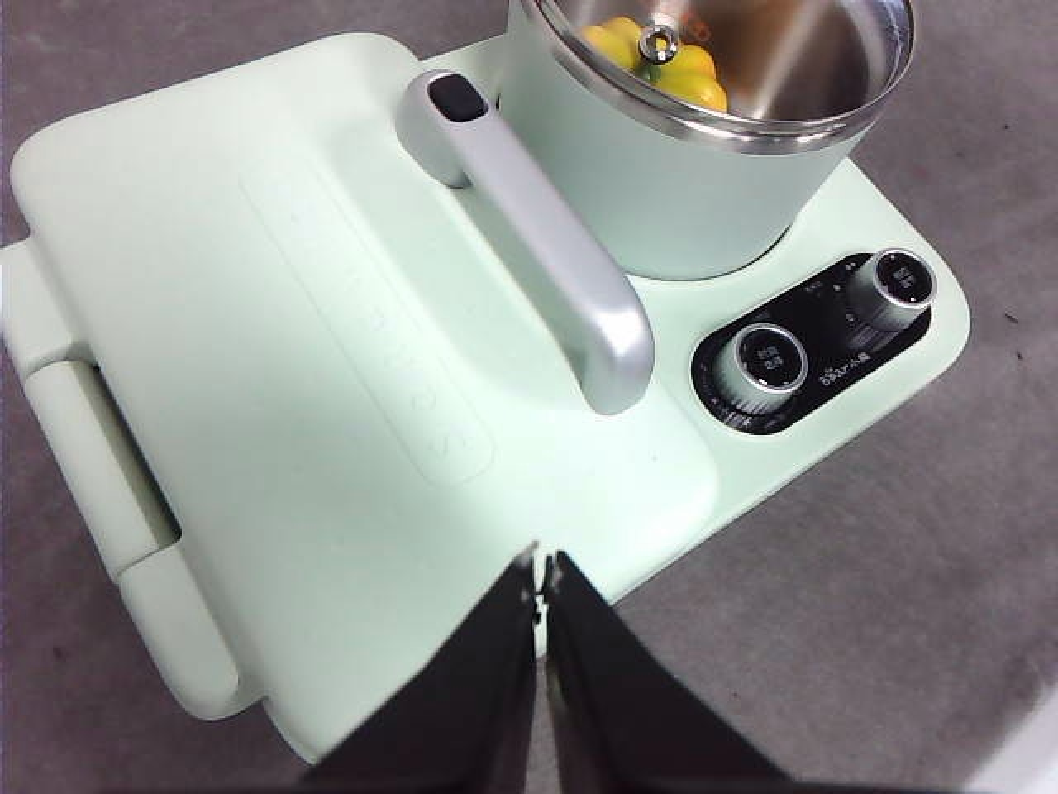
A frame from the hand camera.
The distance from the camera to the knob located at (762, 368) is 30.5 cm.
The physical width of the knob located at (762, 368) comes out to 3.9 cm.
